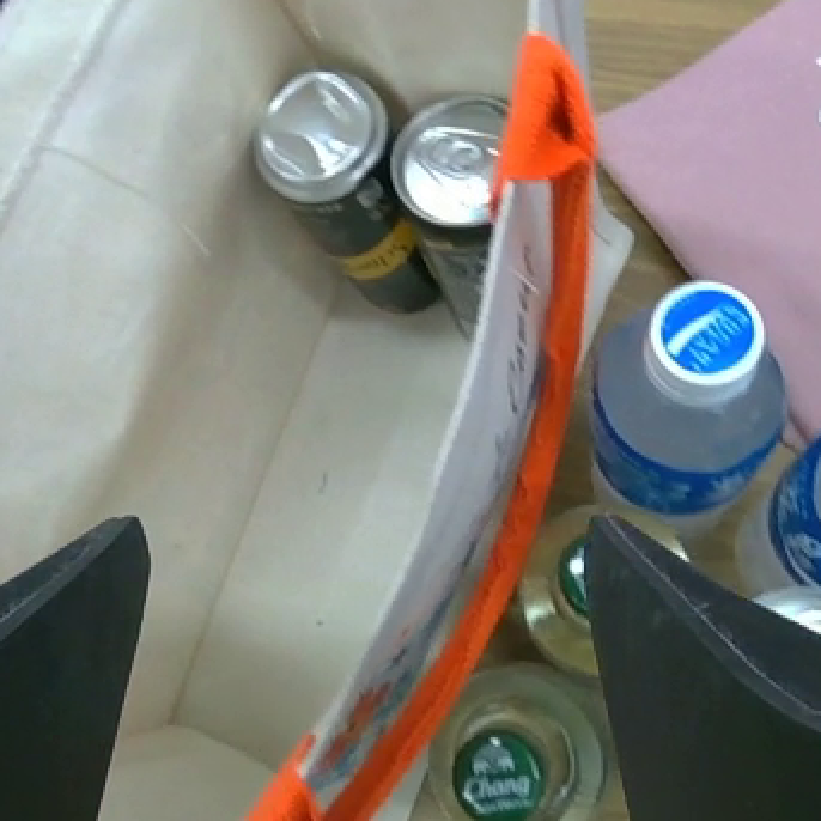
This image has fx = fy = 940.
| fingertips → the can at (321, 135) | 24.9 centimeters. |
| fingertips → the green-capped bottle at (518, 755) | 15.3 centimeters. |
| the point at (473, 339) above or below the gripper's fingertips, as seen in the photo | Above. |
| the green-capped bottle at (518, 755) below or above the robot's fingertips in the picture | Below. |
